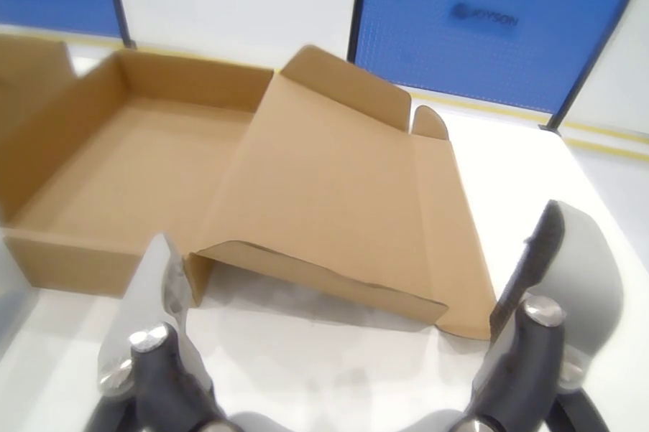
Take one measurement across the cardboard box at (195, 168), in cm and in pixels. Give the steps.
True span ≈ 48.5 cm
Endpoints: (0, 146), (465, 200)
Span in pixels = √((465 - 0)² + (200 - 146)²) = 468 px
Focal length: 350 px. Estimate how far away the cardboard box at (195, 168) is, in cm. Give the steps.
Distance from the camera = focal length · true span / span in pixels = 350 · 48.5 / 468 = 36.3 cm
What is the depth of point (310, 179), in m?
0.343
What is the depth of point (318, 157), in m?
0.372
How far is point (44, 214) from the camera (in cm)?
32.6
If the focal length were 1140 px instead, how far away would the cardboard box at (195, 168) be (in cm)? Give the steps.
Distance from the camera = focal length · true span / span in pixels = 1140 · 48.5 / 468 = 118.1 cm
